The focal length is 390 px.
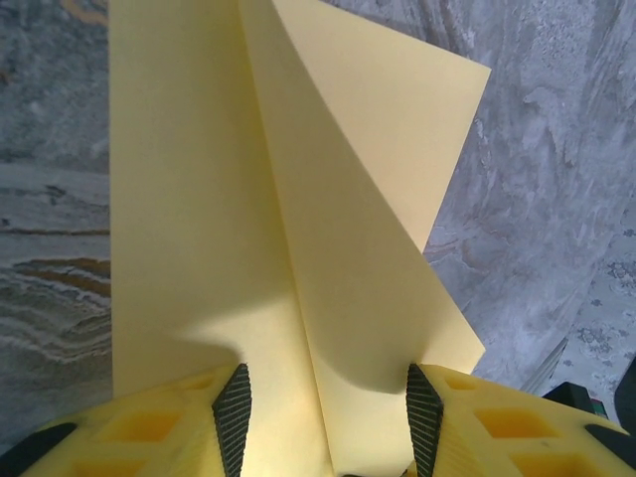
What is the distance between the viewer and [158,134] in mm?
60

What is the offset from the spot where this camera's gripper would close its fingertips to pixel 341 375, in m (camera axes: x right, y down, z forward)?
(0.004, 0.003, 0.015)

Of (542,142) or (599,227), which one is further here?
(599,227)

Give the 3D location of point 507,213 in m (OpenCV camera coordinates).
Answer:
(0.089, -0.013, 0.187)

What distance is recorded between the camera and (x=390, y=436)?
4.91 inches

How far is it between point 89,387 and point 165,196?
1.43 inches

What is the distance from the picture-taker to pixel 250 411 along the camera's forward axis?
0.10 m

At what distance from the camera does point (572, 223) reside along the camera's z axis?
30.9cm

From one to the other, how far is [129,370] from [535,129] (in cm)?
18.1

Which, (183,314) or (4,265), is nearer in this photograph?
(4,265)

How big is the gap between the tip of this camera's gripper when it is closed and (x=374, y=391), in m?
0.02

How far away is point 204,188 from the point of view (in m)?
0.07

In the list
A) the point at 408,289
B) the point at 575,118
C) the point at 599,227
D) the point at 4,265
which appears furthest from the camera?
the point at 599,227

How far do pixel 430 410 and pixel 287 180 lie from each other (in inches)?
2.10

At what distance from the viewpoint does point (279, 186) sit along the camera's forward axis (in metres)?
0.08

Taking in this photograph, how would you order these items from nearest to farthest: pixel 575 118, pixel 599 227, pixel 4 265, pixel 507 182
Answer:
pixel 4 265 → pixel 507 182 → pixel 575 118 → pixel 599 227

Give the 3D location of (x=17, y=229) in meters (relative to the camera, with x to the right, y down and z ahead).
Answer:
(-0.041, -0.001, 0.052)

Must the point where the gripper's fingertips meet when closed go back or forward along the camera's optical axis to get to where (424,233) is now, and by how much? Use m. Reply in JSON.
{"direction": "forward", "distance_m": 0.040}

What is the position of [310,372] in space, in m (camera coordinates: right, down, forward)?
(-0.004, 0.038, 0.112)

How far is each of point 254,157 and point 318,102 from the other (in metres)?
0.02

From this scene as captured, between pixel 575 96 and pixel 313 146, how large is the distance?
184 mm

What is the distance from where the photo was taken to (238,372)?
84mm

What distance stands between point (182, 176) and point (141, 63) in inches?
0.71

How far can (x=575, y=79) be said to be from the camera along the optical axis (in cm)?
18.6

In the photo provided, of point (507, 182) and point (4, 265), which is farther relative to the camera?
point (507, 182)

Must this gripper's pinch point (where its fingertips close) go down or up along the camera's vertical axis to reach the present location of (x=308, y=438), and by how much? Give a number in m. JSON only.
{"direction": "down", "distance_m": 0.030}

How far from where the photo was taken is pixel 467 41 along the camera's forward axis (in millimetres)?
110
